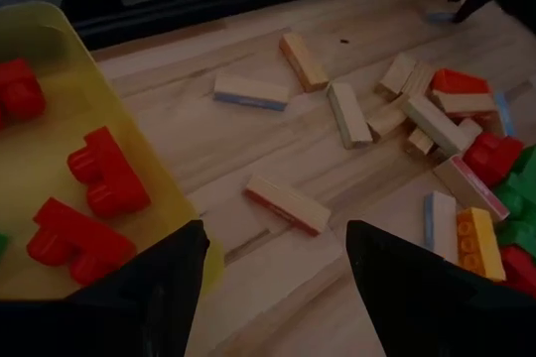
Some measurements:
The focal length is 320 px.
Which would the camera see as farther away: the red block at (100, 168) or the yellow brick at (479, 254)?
The yellow brick

